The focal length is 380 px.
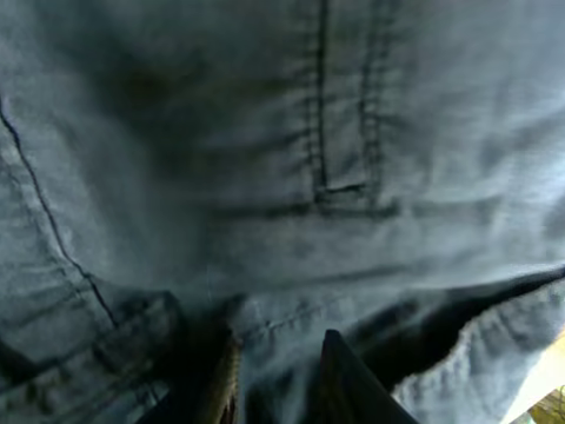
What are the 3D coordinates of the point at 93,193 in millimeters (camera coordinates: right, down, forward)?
(-34, -3, 69)

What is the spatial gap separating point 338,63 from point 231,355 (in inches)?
2.70

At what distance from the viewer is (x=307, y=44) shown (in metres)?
0.073

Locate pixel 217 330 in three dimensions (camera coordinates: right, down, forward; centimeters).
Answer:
(-1.6, 2.8, 9.2)

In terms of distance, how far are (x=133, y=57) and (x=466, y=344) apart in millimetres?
146

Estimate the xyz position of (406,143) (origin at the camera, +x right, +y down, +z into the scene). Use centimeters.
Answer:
(3.1, -1.7, 9.5)

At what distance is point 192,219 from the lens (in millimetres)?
80

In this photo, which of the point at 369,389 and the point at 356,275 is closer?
the point at 369,389

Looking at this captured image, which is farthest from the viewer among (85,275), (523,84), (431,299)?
(431,299)

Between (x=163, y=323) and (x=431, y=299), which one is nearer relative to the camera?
(x=163, y=323)

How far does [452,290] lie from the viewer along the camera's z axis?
13.5 centimetres

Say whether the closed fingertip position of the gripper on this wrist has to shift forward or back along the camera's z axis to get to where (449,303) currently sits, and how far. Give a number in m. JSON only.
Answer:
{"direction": "forward", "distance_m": 0.042}

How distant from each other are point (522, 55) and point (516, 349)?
0.108m

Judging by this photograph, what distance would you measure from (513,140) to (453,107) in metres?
0.030

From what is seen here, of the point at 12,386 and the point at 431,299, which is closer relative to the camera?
the point at 12,386

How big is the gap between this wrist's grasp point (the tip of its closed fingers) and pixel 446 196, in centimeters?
6.3

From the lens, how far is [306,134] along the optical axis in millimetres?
83

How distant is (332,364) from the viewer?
78 millimetres

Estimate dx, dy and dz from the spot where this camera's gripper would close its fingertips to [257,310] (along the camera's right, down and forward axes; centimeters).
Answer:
(-0.6, -0.9, 0.2)

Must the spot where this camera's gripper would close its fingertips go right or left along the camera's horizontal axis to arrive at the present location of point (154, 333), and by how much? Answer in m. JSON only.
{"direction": "left", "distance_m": 0.028}

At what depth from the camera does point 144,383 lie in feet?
0.281

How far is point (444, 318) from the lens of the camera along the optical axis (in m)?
0.138

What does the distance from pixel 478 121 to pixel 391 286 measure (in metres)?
0.053

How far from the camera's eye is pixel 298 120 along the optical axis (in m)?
0.080

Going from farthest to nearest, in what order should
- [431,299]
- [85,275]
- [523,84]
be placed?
1. [431,299]
2. [523,84]
3. [85,275]

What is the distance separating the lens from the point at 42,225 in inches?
2.64
